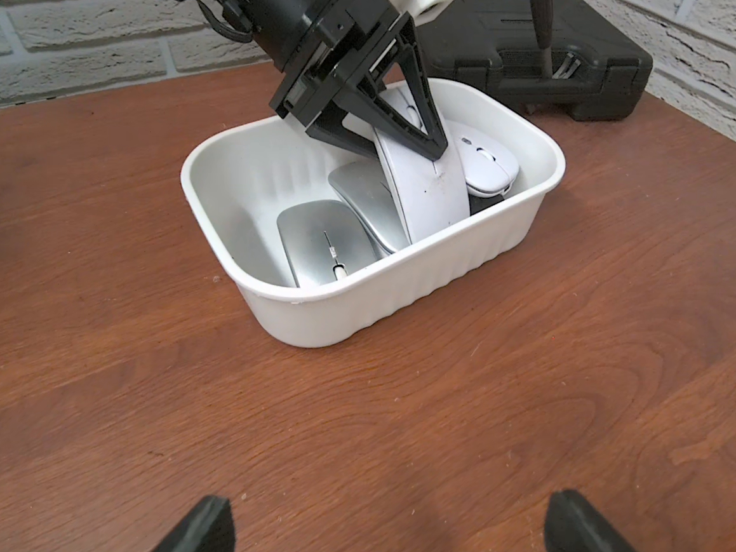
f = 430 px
how much distance between gripper fingers and the box seen at (x=397, y=291)
Round it. Reply in plain English. Not visible? Then just say "missing". Answer: The Euclidean distance from the gripper fingertips to the box seen at (x=397, y=291) is 17cm.
how far is the hand from the mouse seen at (x=431, y=192) at the finger tips
Round it. Reply in plain English. Not visible? Then just say "missing". Answer: The straight-line distance between the gripper tips and the mouse seen at (x=431, y=192) is 22cm.
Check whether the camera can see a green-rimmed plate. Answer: No.
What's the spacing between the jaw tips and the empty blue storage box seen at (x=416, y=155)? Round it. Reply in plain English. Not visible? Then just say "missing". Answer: missing
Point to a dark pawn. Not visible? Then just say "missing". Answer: missing
